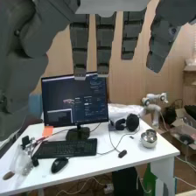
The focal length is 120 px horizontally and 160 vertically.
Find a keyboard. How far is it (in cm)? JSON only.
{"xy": [67, 149], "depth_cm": 85.2}
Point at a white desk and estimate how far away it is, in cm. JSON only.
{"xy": [114, 165], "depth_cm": 70.0}
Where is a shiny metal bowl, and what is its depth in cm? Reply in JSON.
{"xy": [149, 139], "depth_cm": 82.0}
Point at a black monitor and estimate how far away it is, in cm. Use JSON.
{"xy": [65, 101], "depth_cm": 99.5}
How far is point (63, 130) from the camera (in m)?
1.14
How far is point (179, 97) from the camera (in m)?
3.05
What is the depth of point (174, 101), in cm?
301.8
